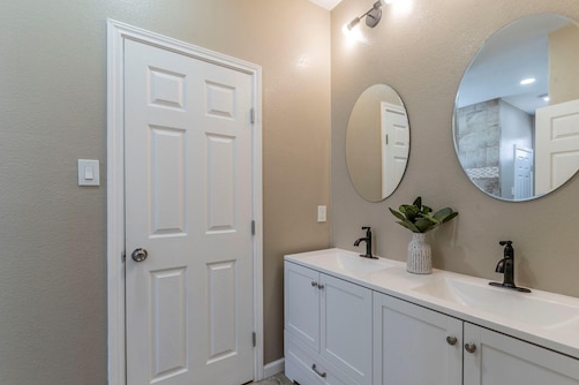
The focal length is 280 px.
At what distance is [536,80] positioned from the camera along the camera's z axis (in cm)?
120

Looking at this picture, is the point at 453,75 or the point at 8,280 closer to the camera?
the point at 8,280

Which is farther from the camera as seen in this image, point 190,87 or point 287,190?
point 287,190

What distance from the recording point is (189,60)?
5.65 ft

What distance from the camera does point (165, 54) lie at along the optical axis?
1.65 meters

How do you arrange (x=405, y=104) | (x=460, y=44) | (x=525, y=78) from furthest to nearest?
(x=405, y=104) > (x=460, y=44) > (x=525, y=78)

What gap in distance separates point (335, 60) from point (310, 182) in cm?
100

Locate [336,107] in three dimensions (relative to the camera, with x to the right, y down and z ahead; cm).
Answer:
(38, -67, 227)

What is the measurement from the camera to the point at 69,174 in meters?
1.38

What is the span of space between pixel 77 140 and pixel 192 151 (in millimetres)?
527

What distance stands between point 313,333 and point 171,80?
1687mm

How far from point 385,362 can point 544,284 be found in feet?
2.46

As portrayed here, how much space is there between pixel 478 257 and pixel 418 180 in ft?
1.73

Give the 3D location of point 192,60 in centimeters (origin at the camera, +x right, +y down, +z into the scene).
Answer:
(-57, -77, 173)

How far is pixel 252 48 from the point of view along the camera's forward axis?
196 cm

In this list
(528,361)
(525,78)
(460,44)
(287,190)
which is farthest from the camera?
(287,190)

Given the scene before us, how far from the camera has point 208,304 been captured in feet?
5.62

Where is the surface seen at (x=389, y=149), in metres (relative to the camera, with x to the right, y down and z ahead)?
(0.65, -0.28, 1.84)

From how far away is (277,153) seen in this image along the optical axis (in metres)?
2.03

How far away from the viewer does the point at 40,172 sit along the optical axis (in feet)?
4.36

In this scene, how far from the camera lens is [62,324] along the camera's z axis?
52.4 inches

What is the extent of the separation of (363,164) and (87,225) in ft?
5.52

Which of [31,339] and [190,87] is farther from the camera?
[190,87]
